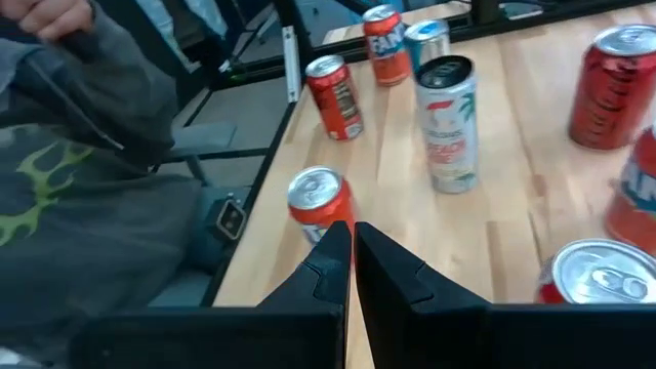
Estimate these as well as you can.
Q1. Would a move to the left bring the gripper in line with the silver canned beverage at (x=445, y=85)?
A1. No.

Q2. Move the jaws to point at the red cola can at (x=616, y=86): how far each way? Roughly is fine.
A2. 269 millimeters right, 30 millimeters up.

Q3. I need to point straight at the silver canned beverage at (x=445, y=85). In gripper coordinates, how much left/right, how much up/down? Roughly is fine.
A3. 98 millimeters right, 32 millimeters up.

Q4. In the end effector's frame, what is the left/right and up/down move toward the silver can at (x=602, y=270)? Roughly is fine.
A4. 149 millimeters right, 59 millimeters down.

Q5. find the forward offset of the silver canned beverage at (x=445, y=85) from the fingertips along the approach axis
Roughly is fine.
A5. About 223 millimeters.

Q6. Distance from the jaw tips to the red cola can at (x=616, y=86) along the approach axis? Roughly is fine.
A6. About 236 millimeters.

